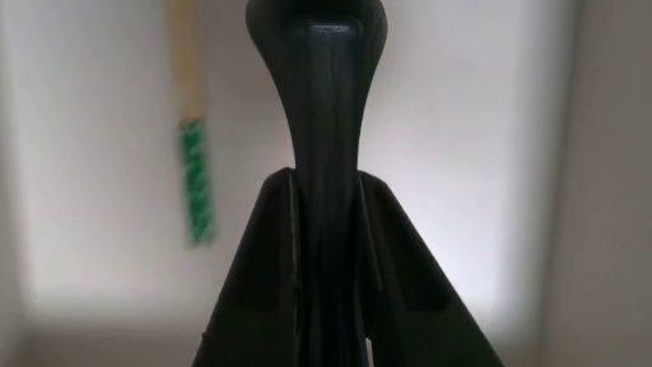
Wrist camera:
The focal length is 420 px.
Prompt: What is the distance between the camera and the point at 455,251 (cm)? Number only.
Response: 20.9

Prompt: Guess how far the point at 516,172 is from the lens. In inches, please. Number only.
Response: 7.9

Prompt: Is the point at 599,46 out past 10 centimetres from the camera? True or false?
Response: True

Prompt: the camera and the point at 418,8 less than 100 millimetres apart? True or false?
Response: False

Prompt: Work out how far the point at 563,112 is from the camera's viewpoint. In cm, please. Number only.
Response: 19.5

